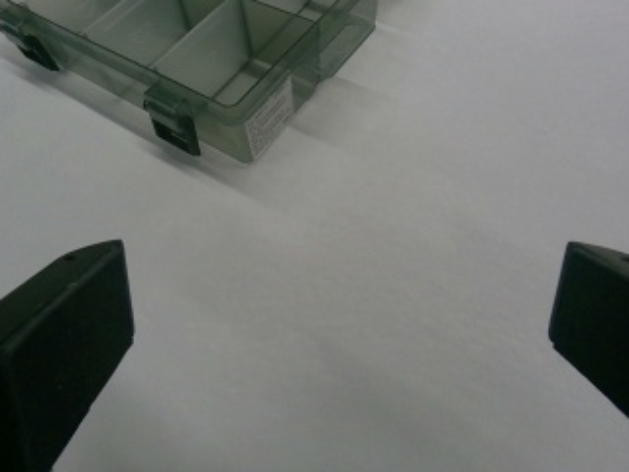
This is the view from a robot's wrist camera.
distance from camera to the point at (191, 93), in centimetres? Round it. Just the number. 18
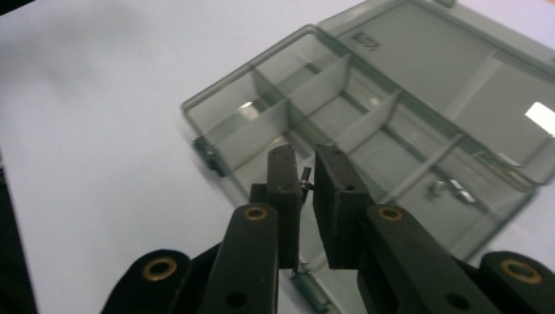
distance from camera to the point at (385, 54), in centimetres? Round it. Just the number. 26
